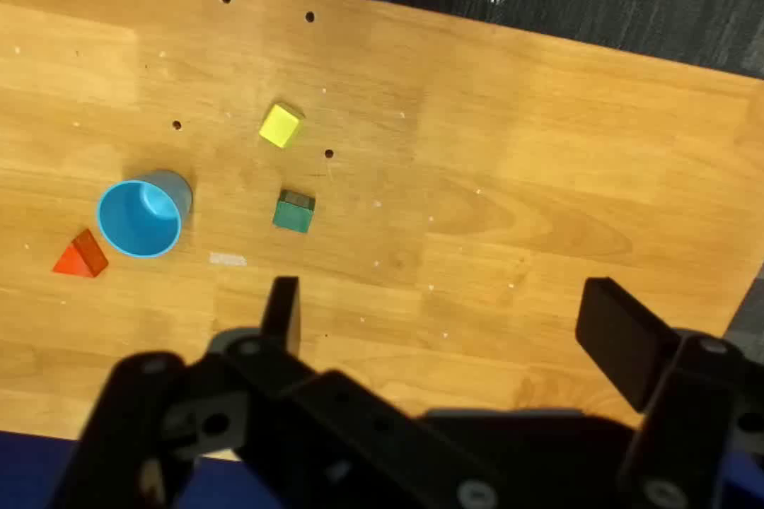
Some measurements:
### In comparison with the dark green block near (293, 211), is the light blue cup positioned left or right in the photo?
[1] right [2] left
2

### in this photo, which way does the dark green block near (293, 211) have to slide to end up at the red wedge: right or left?
[1] right [2] left
2

### How should the light blue cup near (141, 215) be displaced, using the camera's left/right, up/down and forward/back directions, so that it sits where the yellow block near (281, 126) is?
[1] left by 14.7 centimetres, down by 8.5 centimetres and back by 2.7 centimetres [2] right by 14.7 centimetres, up by 8.5 centimetres and back by 2.7 centimetres [3] right by 14.7 centimetres, down by 8.5 centimetres and back by 2.7 centimetres [4] left by 14.7 centimetres, up by 8.5 centimetres and back by 2.7 centimetres
2

### In terms of width, is the dark green block near (293, 211) larger than 1.8 centimetres?
[1] Yes [2] No
1

### Picture-wise, does getting the red wedge to the yellow block near (281, 126) require moving it down or up?
[1] up [2] down
1

### Image question: is the yellow block near (281, 126) up or down from the dark green block near (293, 211)?
[1] up [2] down
1

